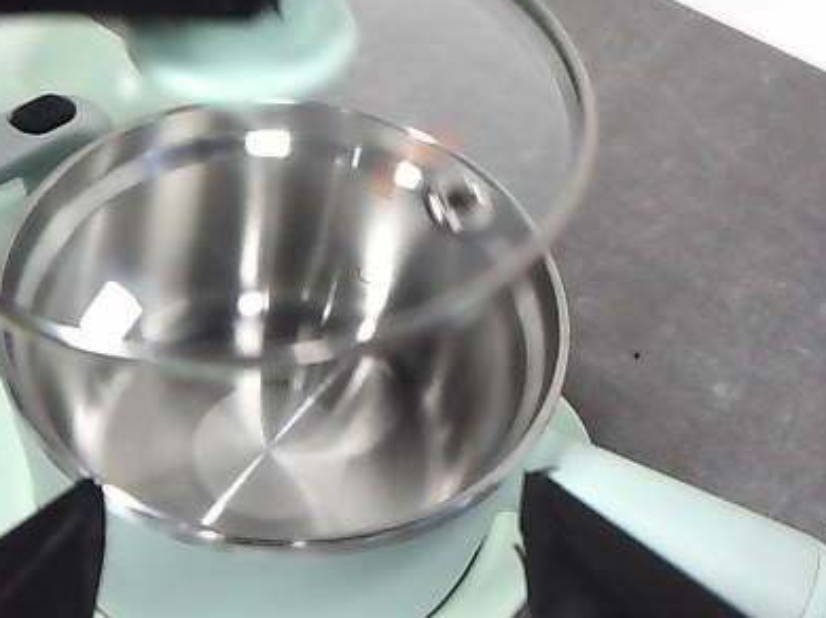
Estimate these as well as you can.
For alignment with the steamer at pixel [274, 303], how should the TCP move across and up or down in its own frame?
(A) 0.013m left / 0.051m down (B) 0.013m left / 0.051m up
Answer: (A) 0.013m left / 0.051m down
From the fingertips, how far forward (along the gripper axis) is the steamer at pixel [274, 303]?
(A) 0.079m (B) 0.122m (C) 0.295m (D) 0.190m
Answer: (D) 0.190m
